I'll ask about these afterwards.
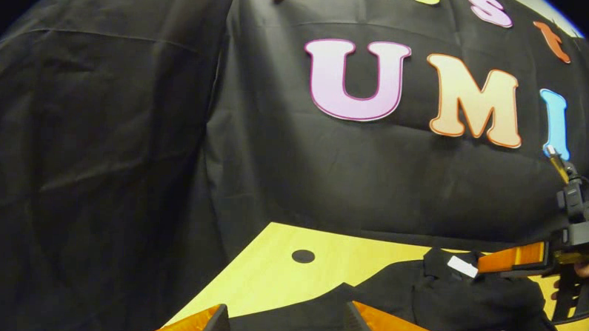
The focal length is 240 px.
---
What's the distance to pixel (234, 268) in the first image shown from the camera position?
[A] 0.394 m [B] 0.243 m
[A] 0.394 m
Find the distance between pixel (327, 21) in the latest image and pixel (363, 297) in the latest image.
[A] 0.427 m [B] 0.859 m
[B] 0.859 m
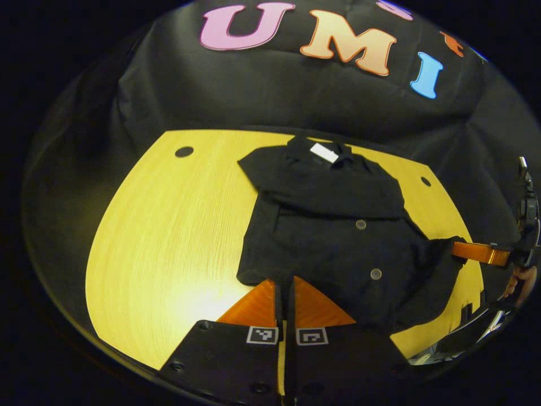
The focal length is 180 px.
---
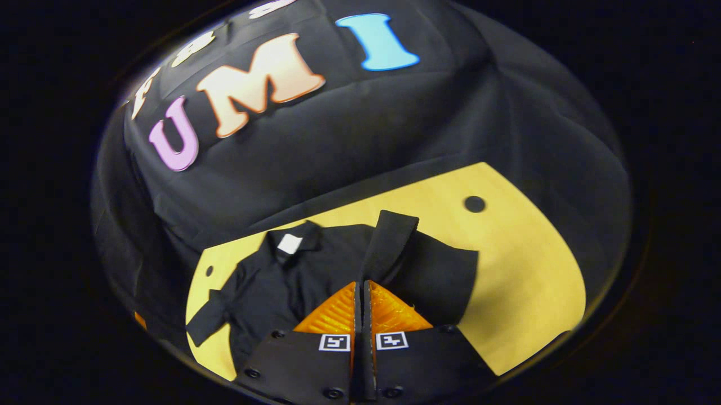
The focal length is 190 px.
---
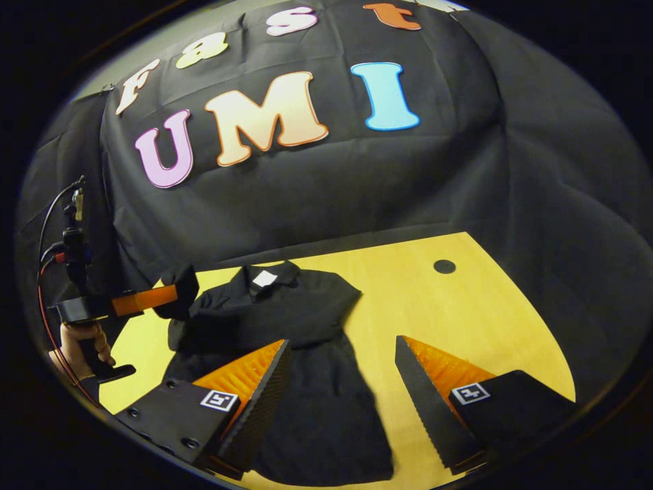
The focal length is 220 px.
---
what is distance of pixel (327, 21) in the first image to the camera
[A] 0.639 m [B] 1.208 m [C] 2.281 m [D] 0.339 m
[A] 0.639 m
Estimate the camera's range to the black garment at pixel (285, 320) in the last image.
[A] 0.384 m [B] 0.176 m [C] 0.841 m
[A] 0.384 m
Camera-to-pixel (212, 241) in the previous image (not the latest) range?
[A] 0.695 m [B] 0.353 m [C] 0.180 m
[A] 0.695 m
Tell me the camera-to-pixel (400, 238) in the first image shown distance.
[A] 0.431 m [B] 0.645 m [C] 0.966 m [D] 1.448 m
[B] 0.645 m
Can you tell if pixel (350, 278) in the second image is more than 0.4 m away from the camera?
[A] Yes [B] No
[B] No
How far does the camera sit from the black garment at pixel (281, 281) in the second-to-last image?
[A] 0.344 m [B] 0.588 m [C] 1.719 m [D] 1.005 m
[A] 0.344 m
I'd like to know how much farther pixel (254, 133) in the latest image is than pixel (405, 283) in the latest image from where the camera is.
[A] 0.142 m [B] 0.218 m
[A] 0.142 m
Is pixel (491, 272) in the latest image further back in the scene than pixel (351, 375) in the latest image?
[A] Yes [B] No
[A] Yes
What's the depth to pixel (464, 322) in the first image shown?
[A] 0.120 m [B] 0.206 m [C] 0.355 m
[B] 0.206 m
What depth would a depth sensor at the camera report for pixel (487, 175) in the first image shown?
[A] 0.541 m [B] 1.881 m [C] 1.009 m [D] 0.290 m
[A] 0.541 m
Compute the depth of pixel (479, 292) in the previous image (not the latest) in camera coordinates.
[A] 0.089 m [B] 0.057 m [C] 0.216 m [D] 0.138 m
[C] 0.216 m
